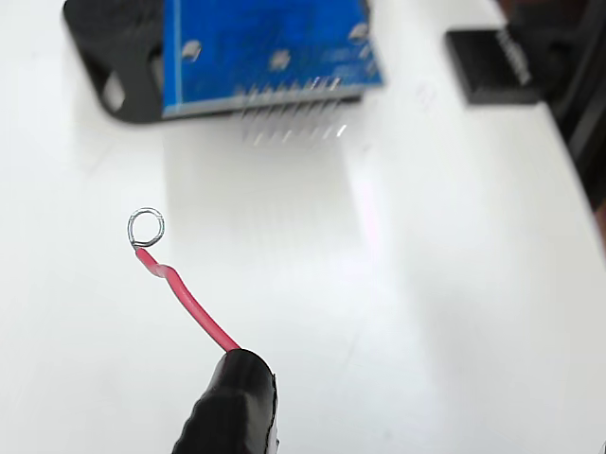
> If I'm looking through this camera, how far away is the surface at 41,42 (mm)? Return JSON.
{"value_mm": 351}
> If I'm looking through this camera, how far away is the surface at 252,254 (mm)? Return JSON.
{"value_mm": 290}
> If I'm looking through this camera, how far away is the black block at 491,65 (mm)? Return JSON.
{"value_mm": 332}
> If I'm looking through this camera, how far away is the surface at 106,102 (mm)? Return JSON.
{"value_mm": 323}
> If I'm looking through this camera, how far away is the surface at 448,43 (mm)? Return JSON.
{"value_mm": 347}
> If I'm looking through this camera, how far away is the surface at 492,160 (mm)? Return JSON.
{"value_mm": 318}
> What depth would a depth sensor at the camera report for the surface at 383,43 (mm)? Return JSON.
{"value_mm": 353}
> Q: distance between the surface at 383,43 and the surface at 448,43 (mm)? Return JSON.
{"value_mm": 37}
